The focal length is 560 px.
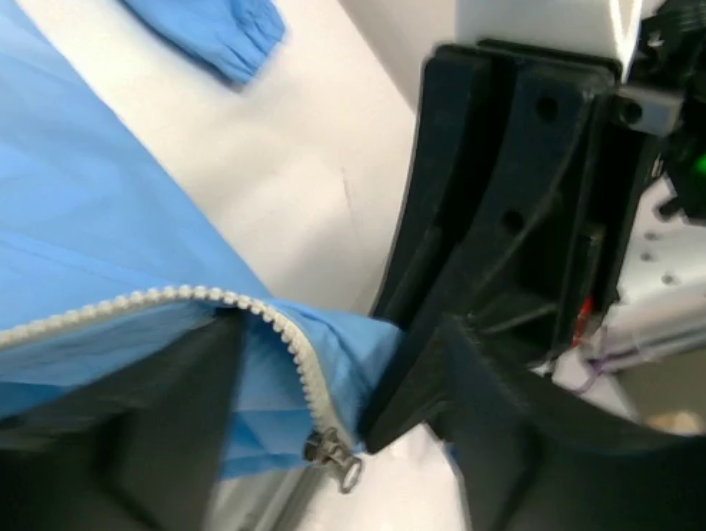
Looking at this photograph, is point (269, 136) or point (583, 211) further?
point (269, 136)

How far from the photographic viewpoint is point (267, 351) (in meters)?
0.155

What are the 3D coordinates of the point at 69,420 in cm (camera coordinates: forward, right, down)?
(7.8, -3.9, 2.1)

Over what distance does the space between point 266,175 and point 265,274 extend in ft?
0.282

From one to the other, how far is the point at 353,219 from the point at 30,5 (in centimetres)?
27.3

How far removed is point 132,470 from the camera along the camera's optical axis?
0.080 meters

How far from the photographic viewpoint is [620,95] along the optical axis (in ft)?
0.510

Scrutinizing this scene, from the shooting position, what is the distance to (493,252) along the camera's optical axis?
0.163 metres

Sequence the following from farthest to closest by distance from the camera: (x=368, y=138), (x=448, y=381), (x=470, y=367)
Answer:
(x=368, y=138), (x=448, y=381), (x=470, y=367)

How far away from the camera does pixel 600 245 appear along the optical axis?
0.596ft

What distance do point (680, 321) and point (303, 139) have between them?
1.677 feet

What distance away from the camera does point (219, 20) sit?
42.0 centimetres

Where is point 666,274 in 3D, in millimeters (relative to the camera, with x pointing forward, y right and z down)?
(399, 226, 6)

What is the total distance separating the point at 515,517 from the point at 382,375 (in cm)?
9.2

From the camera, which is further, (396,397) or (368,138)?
(368,138)

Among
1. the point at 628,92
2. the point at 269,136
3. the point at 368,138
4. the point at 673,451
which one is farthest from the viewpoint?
the point at 368,138

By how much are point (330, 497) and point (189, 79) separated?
0.300 metres

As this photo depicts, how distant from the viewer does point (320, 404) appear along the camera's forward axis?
150 millimetres

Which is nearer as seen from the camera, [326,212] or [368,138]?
[326,212]

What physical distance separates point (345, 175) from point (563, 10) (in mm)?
358

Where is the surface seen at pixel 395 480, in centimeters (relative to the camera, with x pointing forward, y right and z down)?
(38.5, 2.9, 14.7)

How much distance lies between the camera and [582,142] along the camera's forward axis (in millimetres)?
156

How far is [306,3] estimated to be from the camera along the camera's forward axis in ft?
1.929
